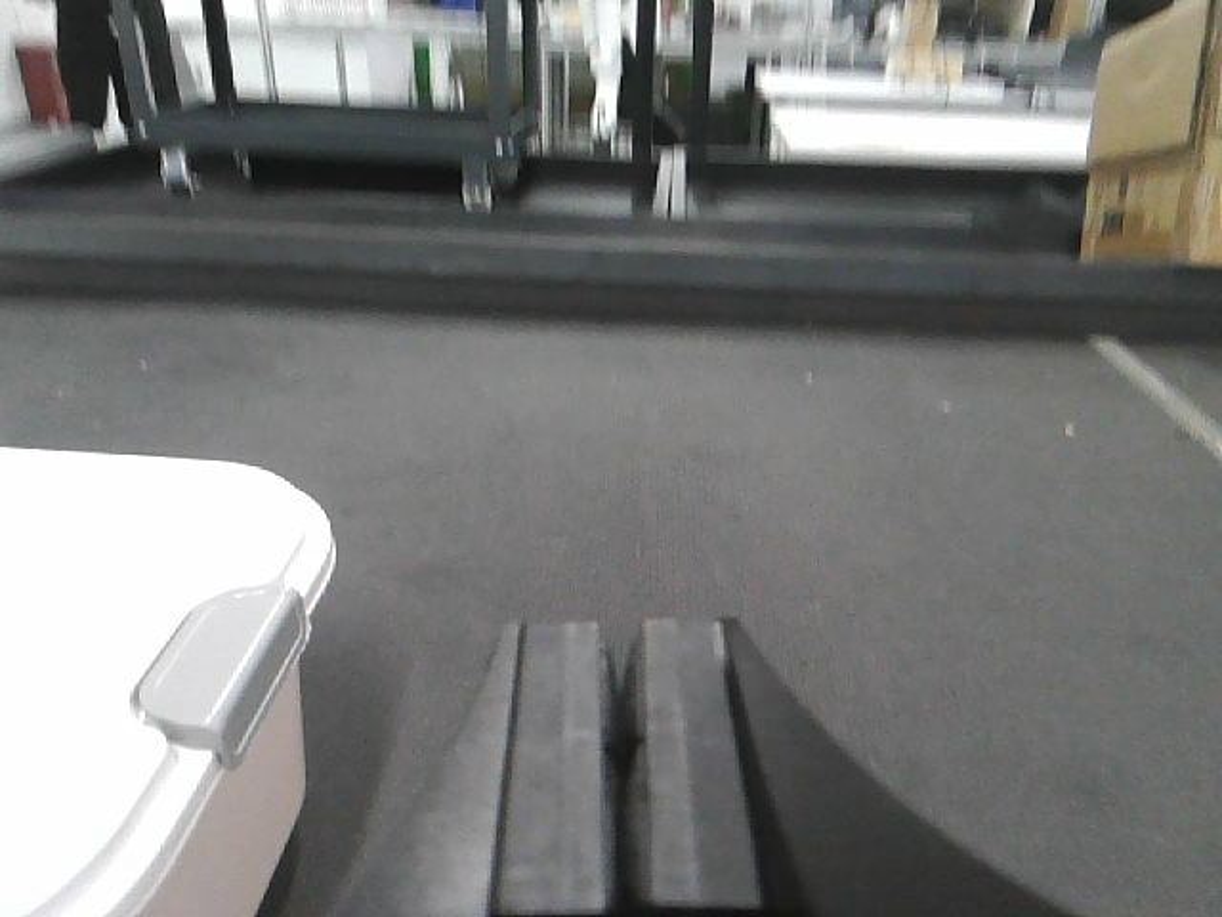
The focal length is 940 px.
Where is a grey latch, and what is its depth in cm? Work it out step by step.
Pixel: (210, 686)
Opposite edges: (175, 634), (276, 690)
Apparent size = √((276 - 175)² + (690 - 634)²) = 115 px
True size ≈ 3.6 cm
Distance from the camera = focal length × true size / apparent size = 940 × 3.6 / 115 = 29.4 cm
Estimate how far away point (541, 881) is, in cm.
7.2
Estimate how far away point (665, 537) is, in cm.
62.6
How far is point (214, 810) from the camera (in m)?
0.30
